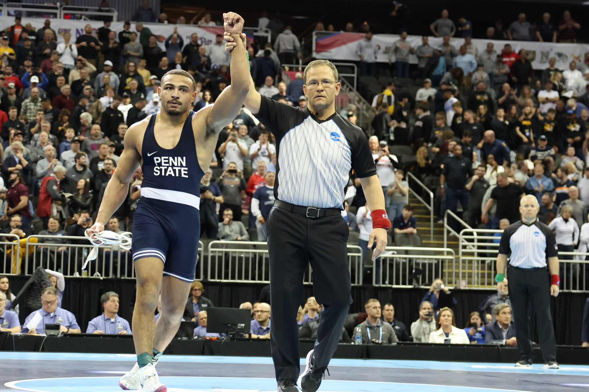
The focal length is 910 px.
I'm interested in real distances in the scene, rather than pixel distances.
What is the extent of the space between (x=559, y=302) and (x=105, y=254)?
721 centimetres

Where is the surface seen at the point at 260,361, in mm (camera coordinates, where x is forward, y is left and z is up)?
(9303, 347, -1710)

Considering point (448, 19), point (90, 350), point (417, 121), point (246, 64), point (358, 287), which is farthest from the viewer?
point (448, 19)

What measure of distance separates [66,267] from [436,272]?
5814 mm

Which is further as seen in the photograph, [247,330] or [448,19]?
[448,19]

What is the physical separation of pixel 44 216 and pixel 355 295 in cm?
496

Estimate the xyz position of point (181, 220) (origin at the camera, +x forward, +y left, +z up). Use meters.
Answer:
(5.21, 0.65, -0.14)

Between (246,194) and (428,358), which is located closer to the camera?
(428,358)

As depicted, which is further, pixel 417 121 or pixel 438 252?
pixel 417 121

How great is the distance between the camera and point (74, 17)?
22555 mm

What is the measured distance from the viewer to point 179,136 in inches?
208

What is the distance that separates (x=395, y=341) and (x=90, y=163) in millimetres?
5819

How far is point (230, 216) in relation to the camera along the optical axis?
1425cm

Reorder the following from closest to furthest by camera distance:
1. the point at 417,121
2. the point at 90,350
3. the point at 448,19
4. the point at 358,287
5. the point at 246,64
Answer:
1. the point at 246,64
2. the point at 90,350
3. the point at 358,287
4. the point at 417,121
5. the point at 448,19

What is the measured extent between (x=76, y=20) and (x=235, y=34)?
16.5m

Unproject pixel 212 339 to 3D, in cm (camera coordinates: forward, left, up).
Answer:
(1091, 99, -174)

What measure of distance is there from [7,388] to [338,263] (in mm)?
1905

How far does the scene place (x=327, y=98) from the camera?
521cm

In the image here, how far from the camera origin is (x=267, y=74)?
19552 mm

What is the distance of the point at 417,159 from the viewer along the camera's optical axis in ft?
59.9

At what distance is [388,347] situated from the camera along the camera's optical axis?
1138cm

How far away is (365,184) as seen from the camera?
5402 mm

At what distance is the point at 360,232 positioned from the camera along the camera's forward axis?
47.0 ft
